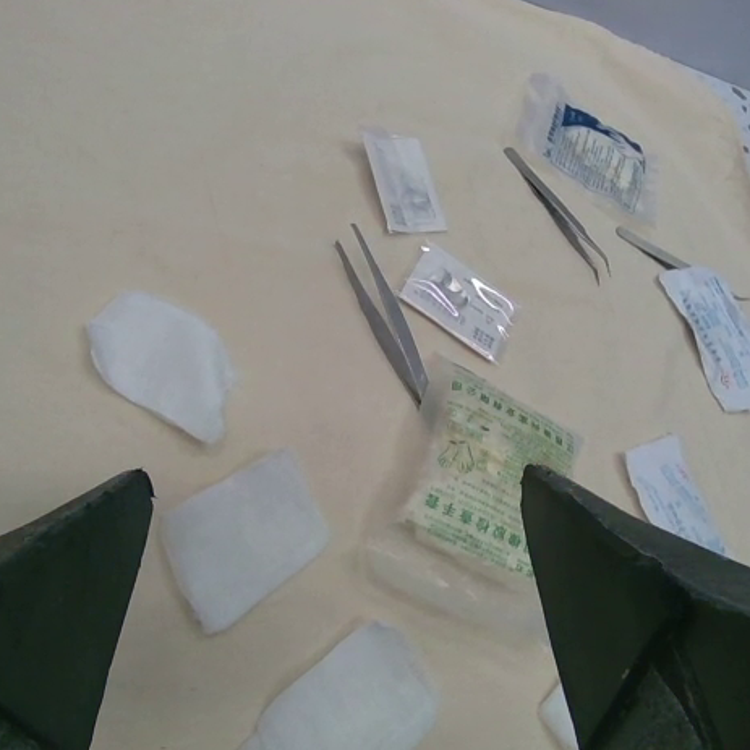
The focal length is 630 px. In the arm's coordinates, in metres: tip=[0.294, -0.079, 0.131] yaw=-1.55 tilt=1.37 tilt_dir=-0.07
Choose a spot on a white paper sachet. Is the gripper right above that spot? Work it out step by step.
White paper sachet: at (248, 533)
Going straight down, the gripper lands at: (230, 572)
Error right in the image: about 0.005 m
Error up in the image: about 0.016 m
Image right, in the arm's axes = (cos(yaw), sin(yaw)) = (cos(-1.55), sin(-1.55)) = (0.021, -1.000)
Image up, in the arm's axes = (-sin(yaw), cos(yaw)) = (1.000, 0.021)
Move = error right * image right + error up * image up = 0.005 * (0.021, -1.000) + 0.016 * (1.000, 0.021) = (0.016, -0.005) m
New position = tip + move = (0.294, -0.079) + (0.016, -0.005) = (0.310, -0.084) m
Length of the move = sqrt(0.016^2 + (-0.005)^2) = 0.017 m
Lined up (within 0.02 m)? 0.017 < 0.02, so yes
